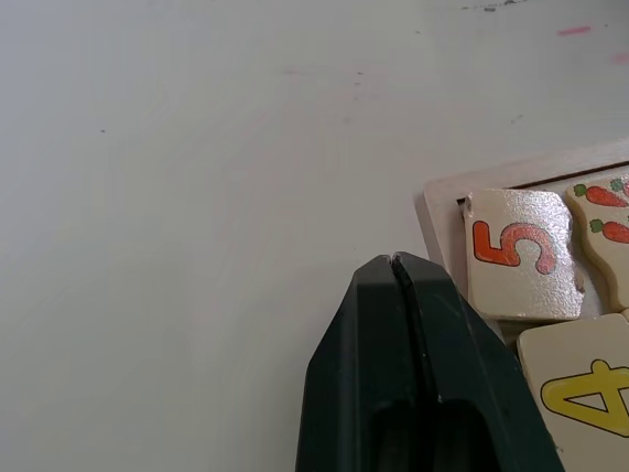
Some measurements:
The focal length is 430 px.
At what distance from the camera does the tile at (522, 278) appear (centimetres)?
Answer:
Roughly 11.0 centimetres from the viewpoint.
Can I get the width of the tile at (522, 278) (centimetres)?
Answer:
Best guess: 2.6 centimetres.
